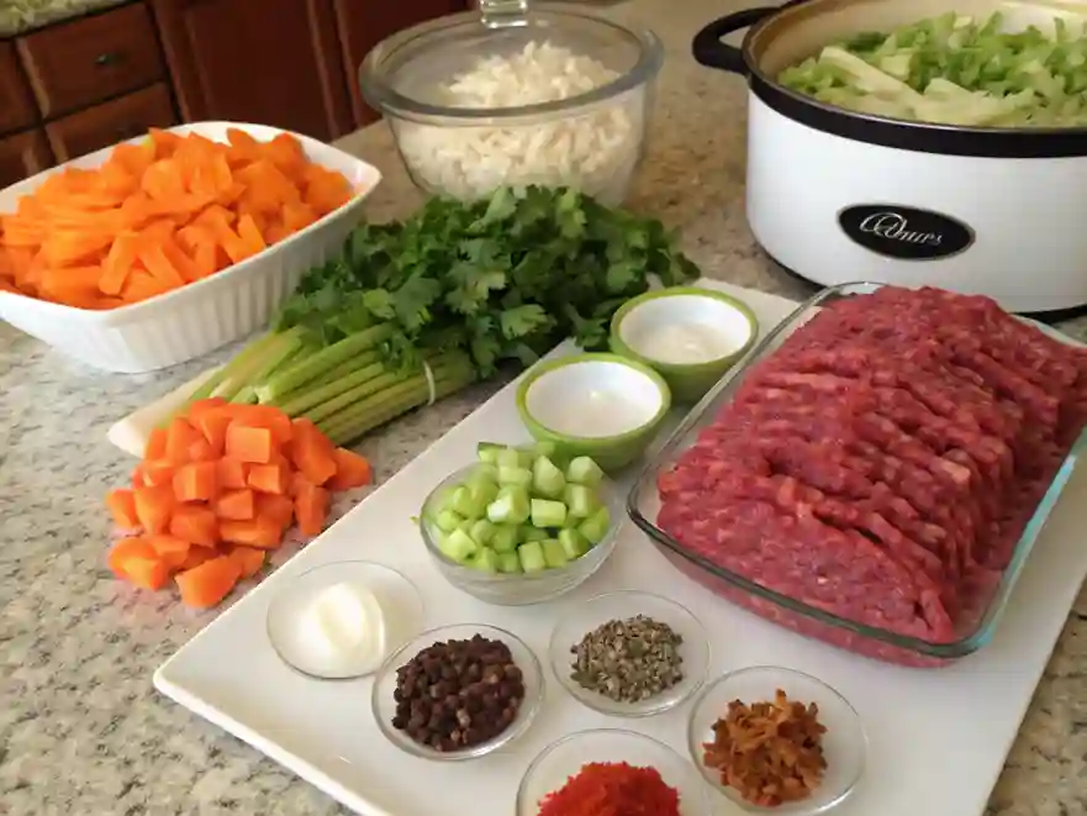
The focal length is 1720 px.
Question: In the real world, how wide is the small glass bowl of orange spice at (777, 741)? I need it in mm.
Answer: I'd say 77 mm.

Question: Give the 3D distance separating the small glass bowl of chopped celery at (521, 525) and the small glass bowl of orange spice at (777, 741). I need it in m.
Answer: Roughly 0.17 m.

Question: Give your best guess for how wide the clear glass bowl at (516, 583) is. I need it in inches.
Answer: My estimate is 3 in.

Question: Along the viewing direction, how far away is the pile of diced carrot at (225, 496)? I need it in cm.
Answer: Depth: 87 cm.

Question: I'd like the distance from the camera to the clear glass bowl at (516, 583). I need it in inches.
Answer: Maybe 32 in.

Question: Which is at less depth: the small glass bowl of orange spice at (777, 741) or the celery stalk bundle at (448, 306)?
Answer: That's the small glass bowl of orange spice.

